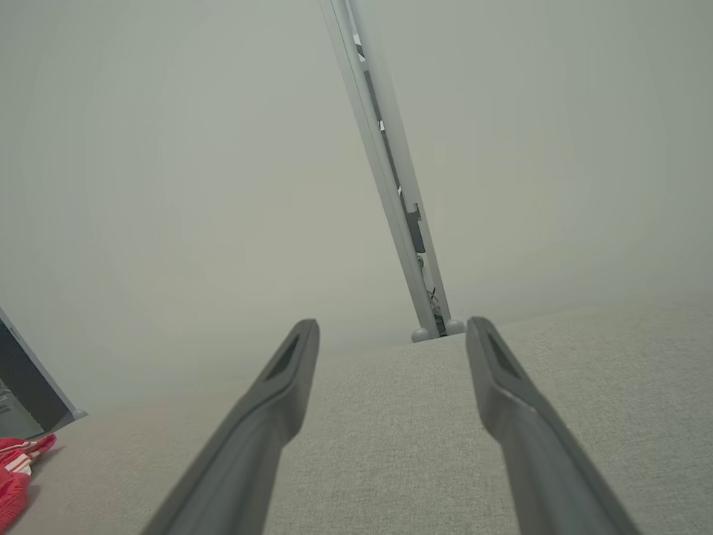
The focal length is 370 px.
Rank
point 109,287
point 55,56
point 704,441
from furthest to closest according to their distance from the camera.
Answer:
point 109,287 > point 55,56 > point 704,441

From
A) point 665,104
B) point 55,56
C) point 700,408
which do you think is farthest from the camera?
point 55,56

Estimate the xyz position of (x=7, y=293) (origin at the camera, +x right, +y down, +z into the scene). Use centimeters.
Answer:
(-82.0, 6.3, 90.1)

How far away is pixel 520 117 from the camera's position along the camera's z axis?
0.616 metres

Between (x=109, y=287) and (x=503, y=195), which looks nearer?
(x=503, y=195)

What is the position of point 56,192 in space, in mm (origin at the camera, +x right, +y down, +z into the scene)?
(-609, -150, 795)

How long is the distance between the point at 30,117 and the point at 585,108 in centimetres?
101.0

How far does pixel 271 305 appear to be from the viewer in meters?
0.815

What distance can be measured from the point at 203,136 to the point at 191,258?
247 millimetres

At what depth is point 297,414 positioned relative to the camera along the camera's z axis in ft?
0.267

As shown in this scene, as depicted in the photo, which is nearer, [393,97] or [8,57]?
[393,97]

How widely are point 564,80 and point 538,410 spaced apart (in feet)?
2.231

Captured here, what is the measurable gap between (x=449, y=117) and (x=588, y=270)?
1.286ft

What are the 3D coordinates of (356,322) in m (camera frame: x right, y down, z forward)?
(-0.002, 0.122, 0.800)

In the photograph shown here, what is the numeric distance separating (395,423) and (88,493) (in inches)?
13.73

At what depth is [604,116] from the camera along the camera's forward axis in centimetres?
58.9

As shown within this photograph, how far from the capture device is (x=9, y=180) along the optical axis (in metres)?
0.799

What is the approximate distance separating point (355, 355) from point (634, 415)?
341 mm

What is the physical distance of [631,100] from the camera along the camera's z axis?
57.4 centimetres

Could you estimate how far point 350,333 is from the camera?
2.655 feet

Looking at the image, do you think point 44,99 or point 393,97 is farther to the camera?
point 44,99

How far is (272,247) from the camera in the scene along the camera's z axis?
770mm

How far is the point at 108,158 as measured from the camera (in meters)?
0.756
